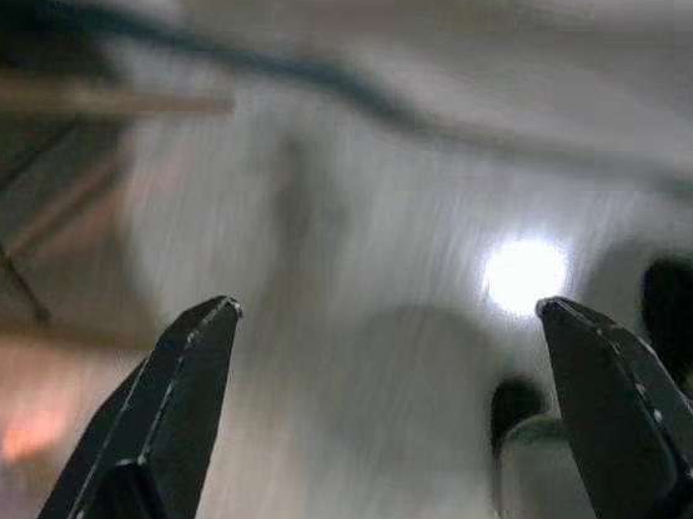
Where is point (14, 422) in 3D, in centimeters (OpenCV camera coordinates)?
(-55.2, 27.1, 86.1)

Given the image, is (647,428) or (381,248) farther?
(381,248)

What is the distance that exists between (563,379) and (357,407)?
61.6 cm

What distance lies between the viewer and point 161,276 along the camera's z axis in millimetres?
746

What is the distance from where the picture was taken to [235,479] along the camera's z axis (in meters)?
0.733

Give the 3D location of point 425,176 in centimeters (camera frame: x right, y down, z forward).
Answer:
(9.8, -10.3, 63.0)

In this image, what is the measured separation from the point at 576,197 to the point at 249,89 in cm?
43.6

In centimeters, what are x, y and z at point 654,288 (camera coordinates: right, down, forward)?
(37.9, 3.6, 61.5)

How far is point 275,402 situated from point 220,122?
388 millimetres

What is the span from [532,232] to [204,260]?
1.437ft

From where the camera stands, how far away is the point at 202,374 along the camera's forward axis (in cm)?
8.8

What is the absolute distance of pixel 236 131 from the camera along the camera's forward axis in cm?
68.5

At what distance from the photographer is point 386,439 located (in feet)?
2.242

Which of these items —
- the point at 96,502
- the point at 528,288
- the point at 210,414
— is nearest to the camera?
the point at 96,502

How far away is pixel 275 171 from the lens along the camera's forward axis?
0.674 meters

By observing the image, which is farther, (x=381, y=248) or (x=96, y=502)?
(x=381, y=248)

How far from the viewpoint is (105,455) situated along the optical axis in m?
0.068

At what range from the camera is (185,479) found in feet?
0.261

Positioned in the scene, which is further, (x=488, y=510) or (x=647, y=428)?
(x=488, y=510)

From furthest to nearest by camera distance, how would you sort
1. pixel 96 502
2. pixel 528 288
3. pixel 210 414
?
1. pixel 528 288
2. pixel 210 414
3. pixel 96 502

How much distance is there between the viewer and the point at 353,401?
686mm

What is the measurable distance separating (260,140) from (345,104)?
12.4cm

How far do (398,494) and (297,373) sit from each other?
20.8 centimetres
